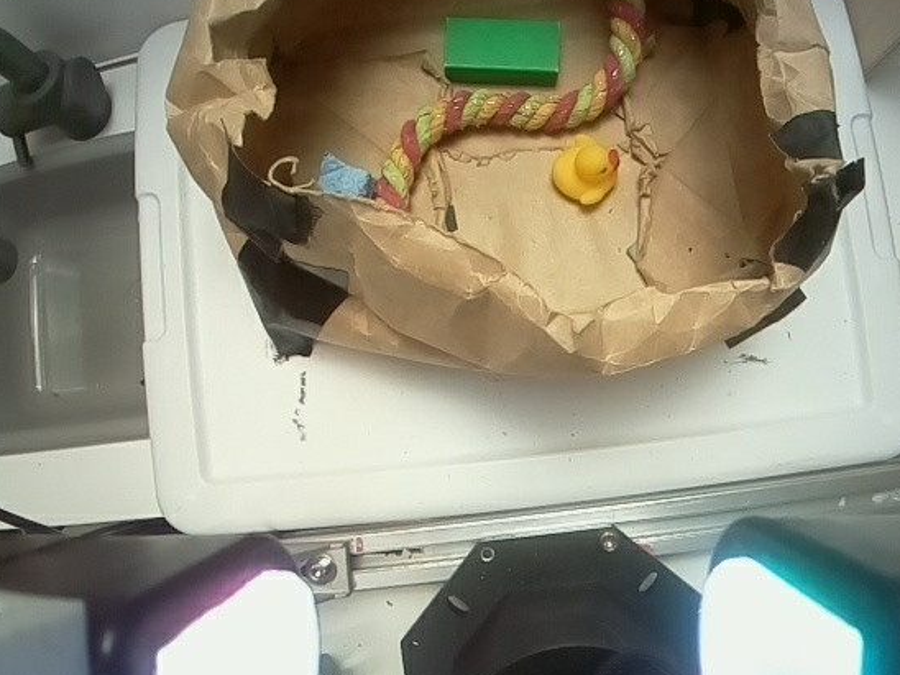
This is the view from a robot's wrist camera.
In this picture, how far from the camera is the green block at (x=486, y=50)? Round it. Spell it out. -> twenty-nine centimetres
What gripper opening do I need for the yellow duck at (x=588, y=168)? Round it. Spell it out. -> three centimetres
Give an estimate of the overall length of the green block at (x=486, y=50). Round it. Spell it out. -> six centimetres
